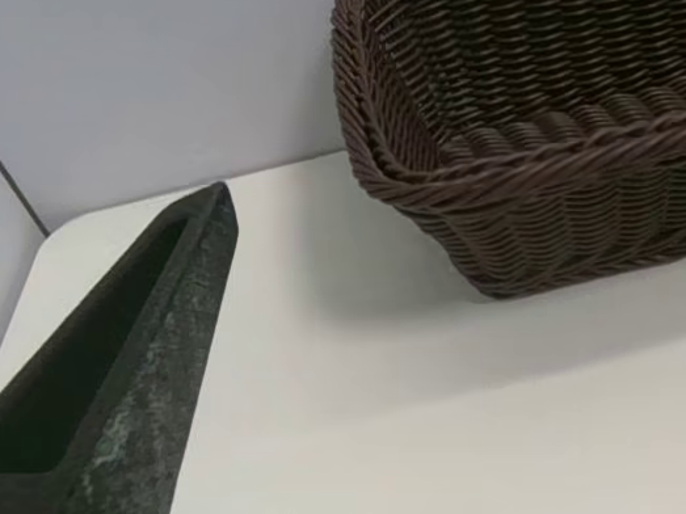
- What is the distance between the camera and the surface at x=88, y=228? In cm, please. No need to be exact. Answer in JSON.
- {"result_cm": 55}
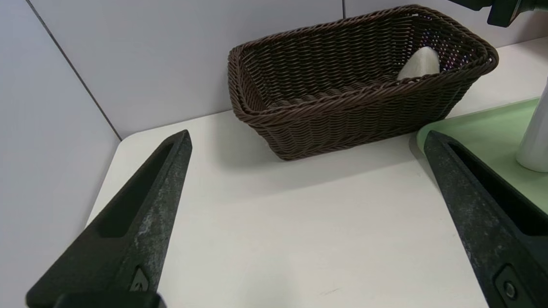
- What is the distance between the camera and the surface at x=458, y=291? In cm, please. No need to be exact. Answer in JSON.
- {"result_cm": 26}
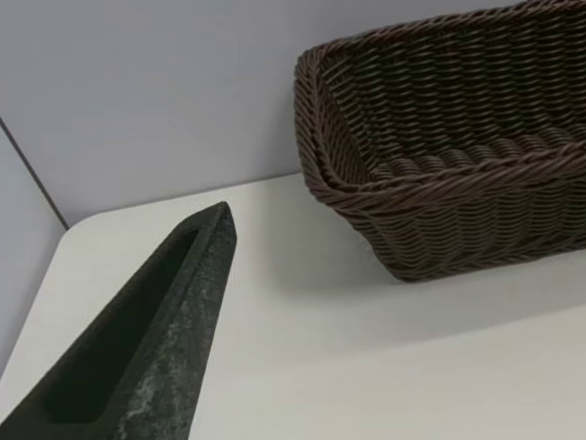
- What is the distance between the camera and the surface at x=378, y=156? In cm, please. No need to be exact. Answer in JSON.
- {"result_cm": 51}
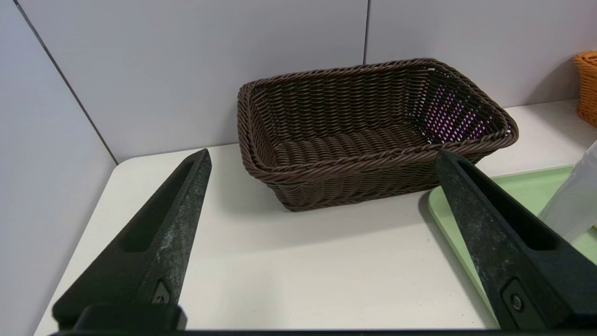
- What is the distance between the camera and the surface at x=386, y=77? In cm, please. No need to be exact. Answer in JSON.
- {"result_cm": 44}
